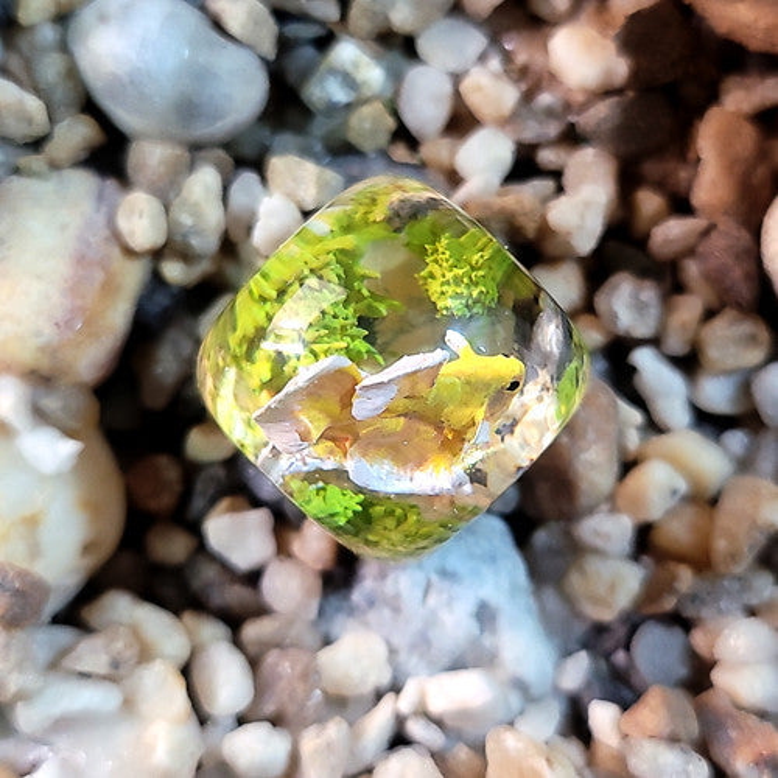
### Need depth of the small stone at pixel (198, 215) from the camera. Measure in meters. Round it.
0.11 m

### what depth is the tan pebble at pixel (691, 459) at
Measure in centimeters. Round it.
11 cm

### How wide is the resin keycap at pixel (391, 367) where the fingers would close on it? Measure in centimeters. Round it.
2 cm

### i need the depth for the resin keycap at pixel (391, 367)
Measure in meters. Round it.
0.09 m

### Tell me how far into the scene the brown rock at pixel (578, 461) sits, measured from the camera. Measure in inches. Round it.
4 in

